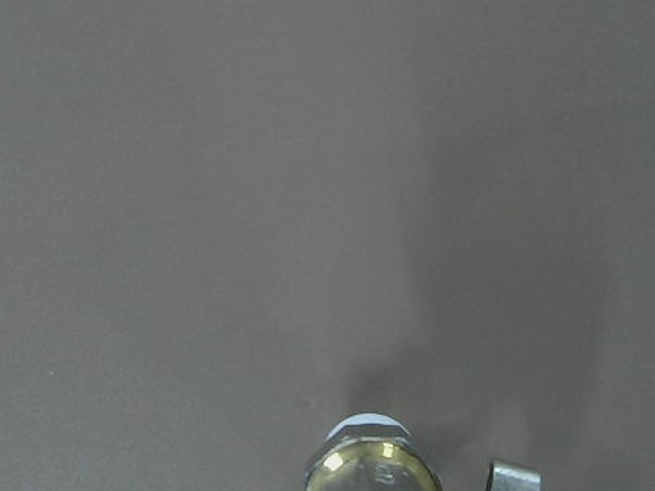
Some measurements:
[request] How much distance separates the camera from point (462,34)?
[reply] 22.3 centimeters.
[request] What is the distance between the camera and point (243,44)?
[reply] 22.6 centimeters.
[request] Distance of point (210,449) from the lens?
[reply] 24.1 centimeters.
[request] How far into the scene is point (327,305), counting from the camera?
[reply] 23.4 centimeters.
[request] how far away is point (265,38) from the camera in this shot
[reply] 22.6 centimeters.
